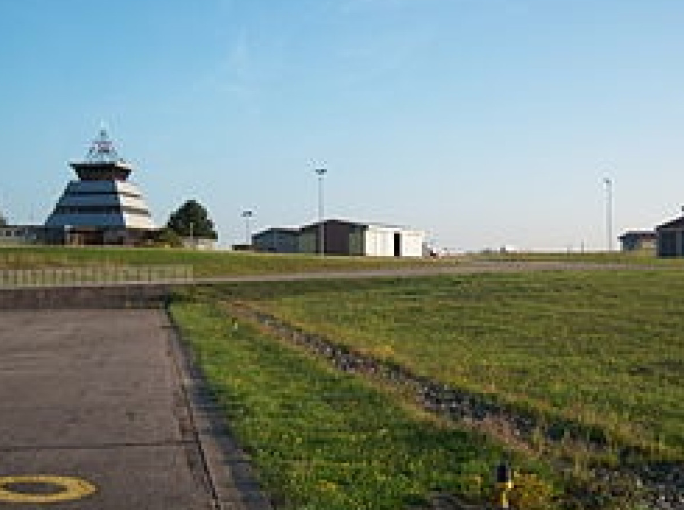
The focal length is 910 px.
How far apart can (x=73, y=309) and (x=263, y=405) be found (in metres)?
29.5

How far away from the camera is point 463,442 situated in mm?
8565

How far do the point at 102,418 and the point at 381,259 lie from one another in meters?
65.3

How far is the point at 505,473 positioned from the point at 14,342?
60.8 feet

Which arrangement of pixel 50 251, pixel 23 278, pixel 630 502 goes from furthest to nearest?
pixel 50 251, pixel 23 278, pixel 630 502

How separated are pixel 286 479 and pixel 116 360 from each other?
10.9 m

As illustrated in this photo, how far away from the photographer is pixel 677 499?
269 inches

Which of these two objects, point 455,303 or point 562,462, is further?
point 455,303

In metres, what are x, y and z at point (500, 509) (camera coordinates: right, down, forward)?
(1.11, 1.77, 6.35)

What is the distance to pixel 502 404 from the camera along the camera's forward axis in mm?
11020

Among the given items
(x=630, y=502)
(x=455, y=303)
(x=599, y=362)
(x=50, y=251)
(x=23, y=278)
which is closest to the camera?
(x=630, y=502)

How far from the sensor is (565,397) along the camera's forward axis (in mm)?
11599

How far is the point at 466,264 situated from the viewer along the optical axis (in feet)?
223

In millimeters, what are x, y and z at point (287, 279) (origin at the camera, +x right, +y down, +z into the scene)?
(-2862, 1273, 47722)

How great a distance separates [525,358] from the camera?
16.4 metres

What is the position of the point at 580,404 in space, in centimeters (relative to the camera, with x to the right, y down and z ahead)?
(289, 182, 1103)

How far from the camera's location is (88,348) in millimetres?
20316

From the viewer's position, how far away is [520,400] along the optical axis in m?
11.1

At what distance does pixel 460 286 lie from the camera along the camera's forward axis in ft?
124

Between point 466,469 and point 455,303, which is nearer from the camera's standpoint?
point 466,469

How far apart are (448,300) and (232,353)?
1548 cm

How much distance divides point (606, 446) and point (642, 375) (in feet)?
18.2

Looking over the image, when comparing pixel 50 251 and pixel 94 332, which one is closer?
pixel 94 332
